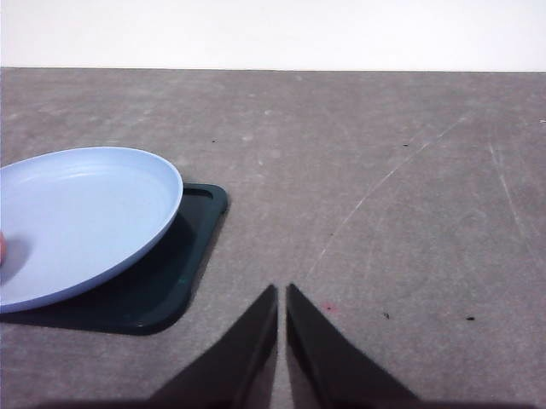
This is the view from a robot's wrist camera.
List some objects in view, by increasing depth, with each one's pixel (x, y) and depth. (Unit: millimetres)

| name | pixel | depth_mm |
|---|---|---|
| black tray | [153, 293] | 263 |
| light blue plate | [72, 221] | 324 |

